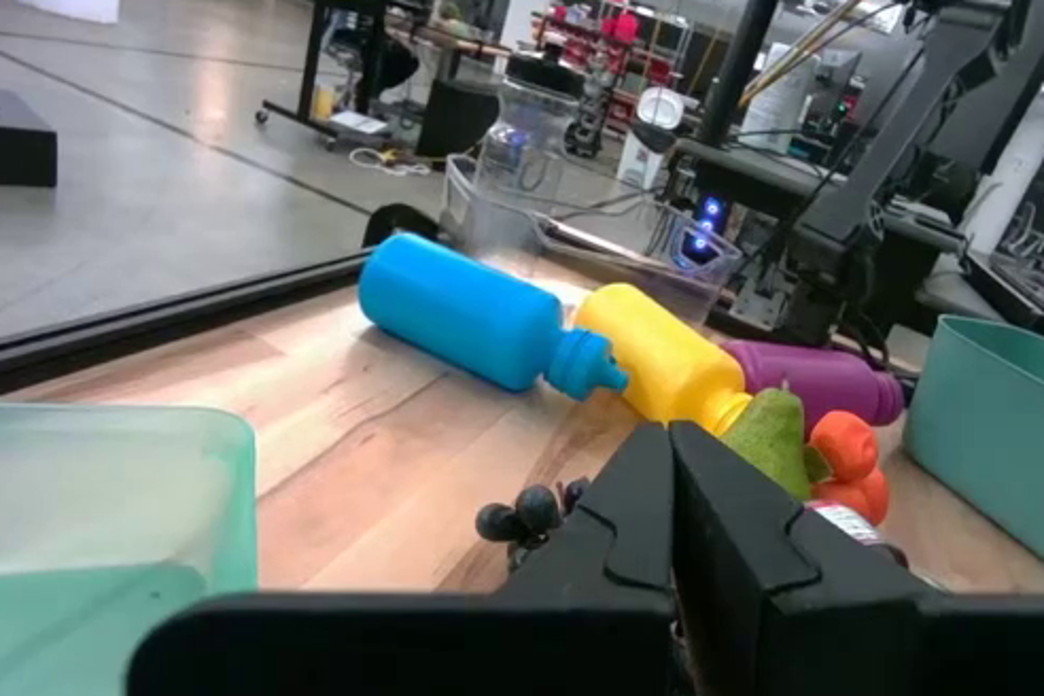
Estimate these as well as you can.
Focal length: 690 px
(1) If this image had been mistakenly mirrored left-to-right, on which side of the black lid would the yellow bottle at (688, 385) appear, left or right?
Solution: Left
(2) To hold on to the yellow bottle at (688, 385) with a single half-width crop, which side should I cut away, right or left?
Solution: Left
